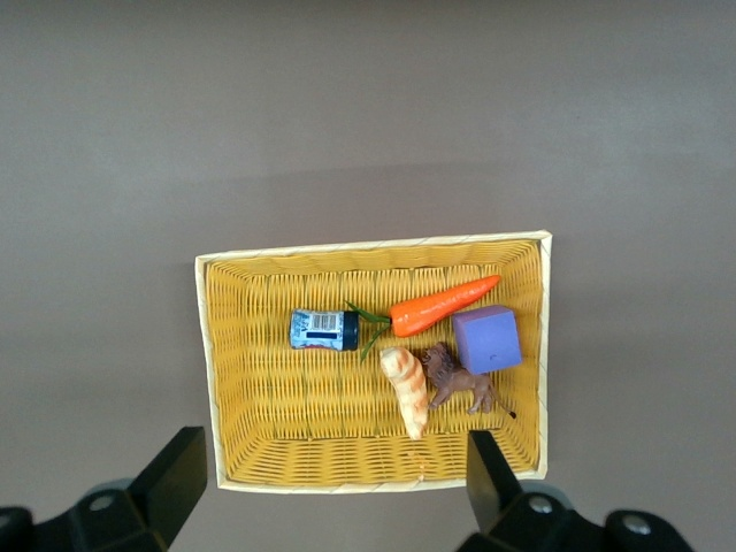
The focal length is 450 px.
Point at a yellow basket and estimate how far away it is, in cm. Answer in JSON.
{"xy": [307, 420], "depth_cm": 55.8}
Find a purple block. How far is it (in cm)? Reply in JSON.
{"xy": [487, 334], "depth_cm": 48.8}
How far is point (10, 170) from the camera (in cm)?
52.4
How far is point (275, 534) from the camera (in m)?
0.57
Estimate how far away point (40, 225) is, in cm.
53.3
